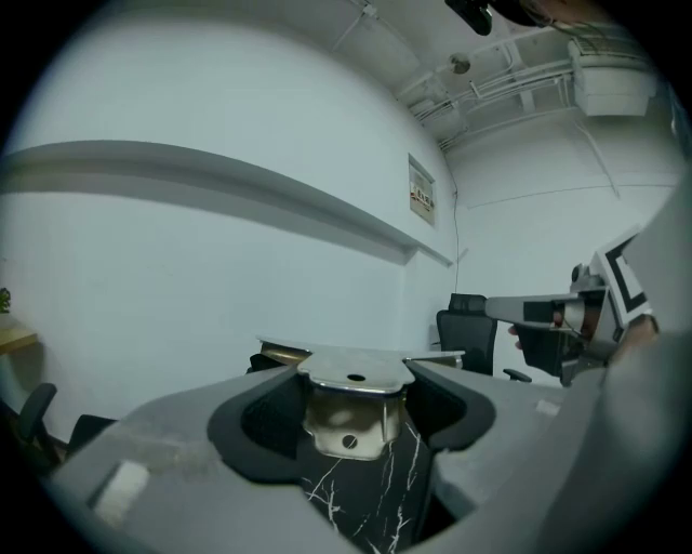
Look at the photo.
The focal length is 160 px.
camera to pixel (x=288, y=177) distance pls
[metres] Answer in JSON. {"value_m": 0.538}
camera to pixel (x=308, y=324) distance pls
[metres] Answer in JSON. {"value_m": 0.754}
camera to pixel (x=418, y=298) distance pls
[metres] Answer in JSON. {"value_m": 1.138}
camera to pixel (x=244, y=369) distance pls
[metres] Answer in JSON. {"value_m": 0.571}
